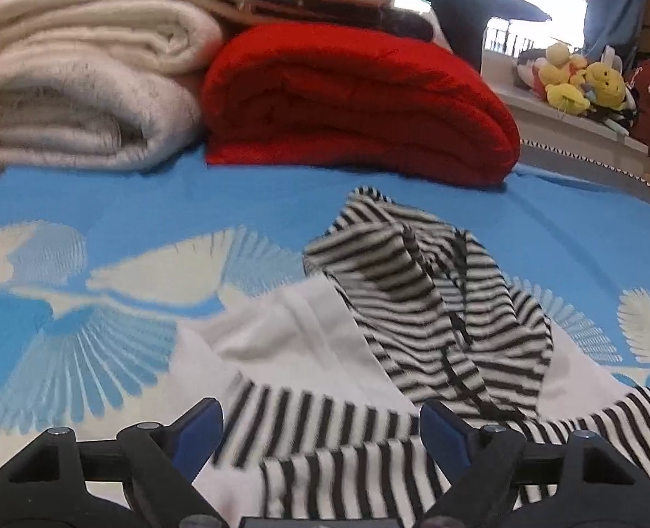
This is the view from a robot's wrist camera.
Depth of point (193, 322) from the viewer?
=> 33.4 cm
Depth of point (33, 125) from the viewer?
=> 62.6 cm
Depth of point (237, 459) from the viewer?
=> 23.4 cm
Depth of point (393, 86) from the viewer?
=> 61.7 cm
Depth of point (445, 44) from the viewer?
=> 78.6 cm
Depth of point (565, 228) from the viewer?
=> 63.5 cm
